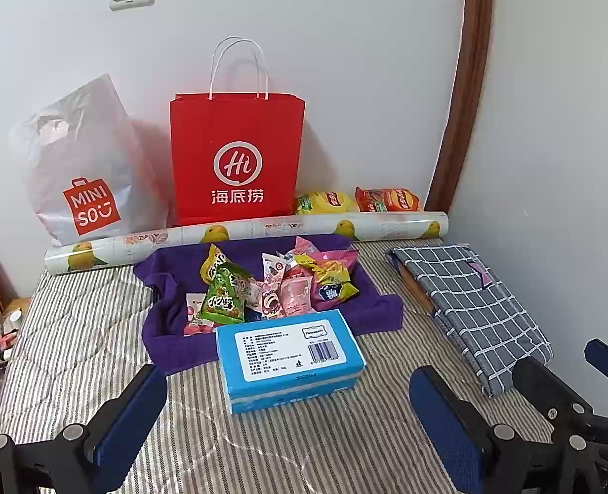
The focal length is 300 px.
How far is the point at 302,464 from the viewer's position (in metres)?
0.260

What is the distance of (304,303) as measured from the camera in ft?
1.333

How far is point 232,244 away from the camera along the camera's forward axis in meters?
0.520

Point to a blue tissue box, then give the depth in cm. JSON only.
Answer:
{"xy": [288, 364], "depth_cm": 30.2}

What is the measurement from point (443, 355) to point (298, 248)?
291mm

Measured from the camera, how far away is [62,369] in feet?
0.945

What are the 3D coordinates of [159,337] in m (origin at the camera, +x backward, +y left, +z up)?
(-0.326, 0.175, -0.107)

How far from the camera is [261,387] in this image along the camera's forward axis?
11.04 inches

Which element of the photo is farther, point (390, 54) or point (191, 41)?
point (390, 54)

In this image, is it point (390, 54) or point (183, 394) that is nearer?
point (183, 394)

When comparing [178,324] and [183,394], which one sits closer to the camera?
[183,394]

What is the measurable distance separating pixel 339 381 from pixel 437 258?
0.372 m

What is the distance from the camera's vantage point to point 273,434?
28.4 centimetres

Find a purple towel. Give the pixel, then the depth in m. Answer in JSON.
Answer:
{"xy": [176, 349], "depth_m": 0.325}

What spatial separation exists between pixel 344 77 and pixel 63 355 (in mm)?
743

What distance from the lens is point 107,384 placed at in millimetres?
291

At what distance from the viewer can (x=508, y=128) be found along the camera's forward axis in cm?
59.3

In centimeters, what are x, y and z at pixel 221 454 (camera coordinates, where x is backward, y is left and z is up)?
(-25.4, 8.5, -21.4)

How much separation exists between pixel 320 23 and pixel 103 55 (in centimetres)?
44.0
